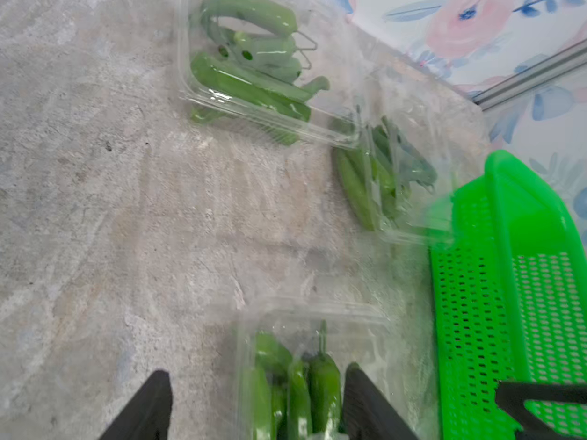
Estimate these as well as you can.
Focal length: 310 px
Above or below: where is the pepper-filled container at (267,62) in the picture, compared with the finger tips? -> above
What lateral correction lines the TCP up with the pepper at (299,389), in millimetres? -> right 26 millimetres
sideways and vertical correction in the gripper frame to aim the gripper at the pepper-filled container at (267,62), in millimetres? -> right 7 millimetres, then up 67 millimetres
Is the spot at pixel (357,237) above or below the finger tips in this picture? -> above
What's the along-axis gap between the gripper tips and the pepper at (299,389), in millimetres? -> 71 millimetres
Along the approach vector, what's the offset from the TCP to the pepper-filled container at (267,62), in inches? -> 8.8 inches
